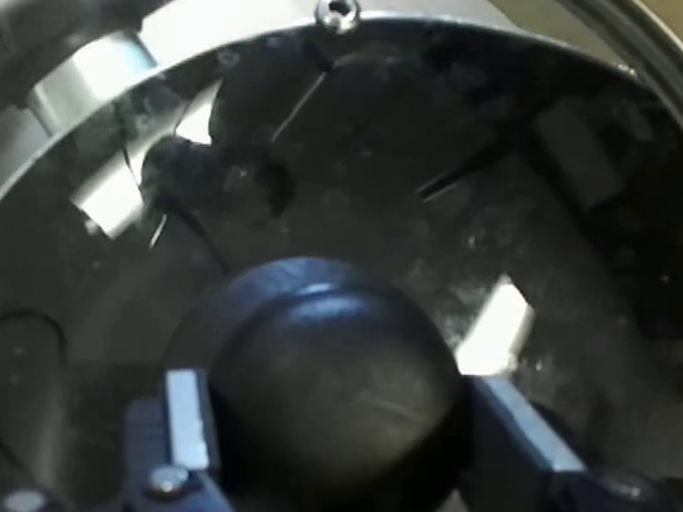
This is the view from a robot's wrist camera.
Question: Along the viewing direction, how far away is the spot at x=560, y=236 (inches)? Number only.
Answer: 9.2

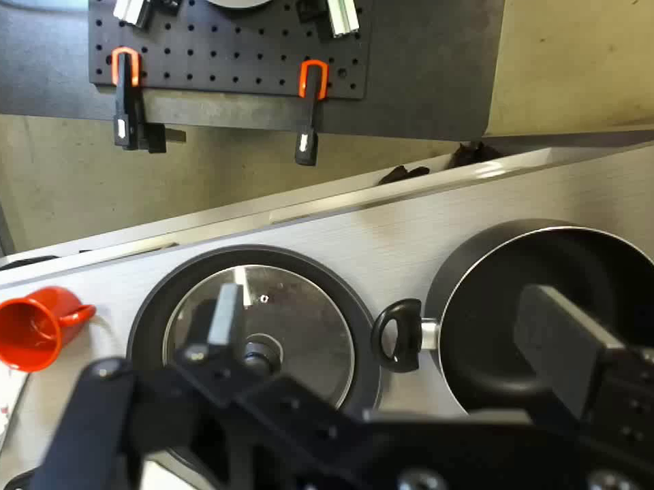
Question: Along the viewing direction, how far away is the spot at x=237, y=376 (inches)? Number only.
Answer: 4.1

